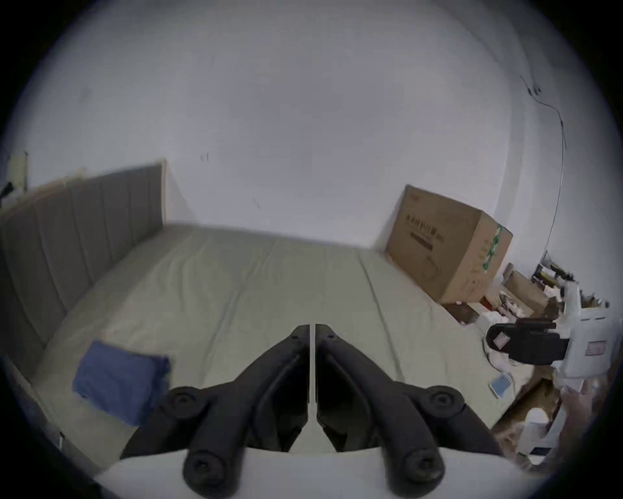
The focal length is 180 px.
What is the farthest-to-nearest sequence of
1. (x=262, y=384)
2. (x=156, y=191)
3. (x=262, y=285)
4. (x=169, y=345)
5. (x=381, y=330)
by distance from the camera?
(x=156, y=191) → (x=262, y=285) → (x=381, y=330) → (x=169, y=345) → (x=262, y=384)

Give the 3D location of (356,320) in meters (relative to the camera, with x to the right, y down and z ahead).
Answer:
(0.148, 0.232, 0.573)

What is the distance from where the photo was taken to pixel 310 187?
101.9cm

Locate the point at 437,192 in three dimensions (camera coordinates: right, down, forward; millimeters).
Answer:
(925, -427, 1118)

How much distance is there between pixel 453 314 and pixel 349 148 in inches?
41.27

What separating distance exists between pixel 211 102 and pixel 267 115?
1.112 ft

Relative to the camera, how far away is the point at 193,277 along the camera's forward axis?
0.579 m

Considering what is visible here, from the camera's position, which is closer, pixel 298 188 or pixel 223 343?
pixel 223 343

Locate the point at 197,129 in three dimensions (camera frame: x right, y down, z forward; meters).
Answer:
(-0.634, -0.670, 0.746)

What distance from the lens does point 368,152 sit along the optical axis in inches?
38.32

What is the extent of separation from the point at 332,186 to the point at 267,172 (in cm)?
37.7

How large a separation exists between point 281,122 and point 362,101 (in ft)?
1.620

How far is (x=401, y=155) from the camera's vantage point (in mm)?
999

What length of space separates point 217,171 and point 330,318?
93.5 cm

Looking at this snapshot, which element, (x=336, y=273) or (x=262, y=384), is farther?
(x=336, y=273)

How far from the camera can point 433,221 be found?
0.870 m

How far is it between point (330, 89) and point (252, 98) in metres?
0.433

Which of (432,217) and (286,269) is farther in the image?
(432,217)

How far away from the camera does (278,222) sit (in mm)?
1074

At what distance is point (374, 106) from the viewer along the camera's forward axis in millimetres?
837

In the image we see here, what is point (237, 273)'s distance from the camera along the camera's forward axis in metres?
0.669

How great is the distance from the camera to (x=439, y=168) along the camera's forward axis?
1.044 metres

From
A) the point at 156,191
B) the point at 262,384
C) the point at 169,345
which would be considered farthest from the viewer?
the point at 156,191
